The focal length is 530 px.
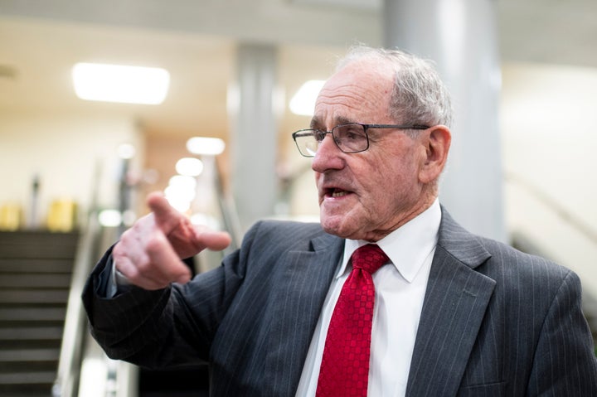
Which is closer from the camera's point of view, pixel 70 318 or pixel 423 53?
pixel 423 53

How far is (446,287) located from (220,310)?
28.5 inches

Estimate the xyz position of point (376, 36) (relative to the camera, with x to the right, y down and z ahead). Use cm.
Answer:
(118, -246, 814)

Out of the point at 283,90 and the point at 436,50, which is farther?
the point at 283,90

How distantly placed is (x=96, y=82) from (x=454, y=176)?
9.03 metres

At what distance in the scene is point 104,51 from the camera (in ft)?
28.9

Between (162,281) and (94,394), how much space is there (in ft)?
8.34

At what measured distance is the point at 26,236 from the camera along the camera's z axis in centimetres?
886

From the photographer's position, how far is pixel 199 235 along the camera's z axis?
1.22 metres

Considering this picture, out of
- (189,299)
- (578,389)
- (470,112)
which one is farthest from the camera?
(470,112)

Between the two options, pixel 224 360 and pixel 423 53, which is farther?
pixel 423 53

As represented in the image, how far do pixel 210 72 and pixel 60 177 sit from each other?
5783 mm

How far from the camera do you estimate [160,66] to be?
9688 millimetres

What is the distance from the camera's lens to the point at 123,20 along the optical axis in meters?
7.56

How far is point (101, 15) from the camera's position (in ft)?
24.5

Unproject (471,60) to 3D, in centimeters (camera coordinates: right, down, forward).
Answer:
(122, -97, 376)

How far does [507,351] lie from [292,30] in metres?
7.33

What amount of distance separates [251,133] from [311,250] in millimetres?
6444

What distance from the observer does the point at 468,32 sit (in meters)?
3.82

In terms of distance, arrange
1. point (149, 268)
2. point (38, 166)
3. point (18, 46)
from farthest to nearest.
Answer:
1. point (38, 166)
2. point (18, 46)
3. point (149, 268)

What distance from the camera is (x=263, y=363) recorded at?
159 cm

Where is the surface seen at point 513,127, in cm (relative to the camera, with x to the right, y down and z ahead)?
(450, -149, 1120)

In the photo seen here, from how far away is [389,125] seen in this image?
1609 millimetres
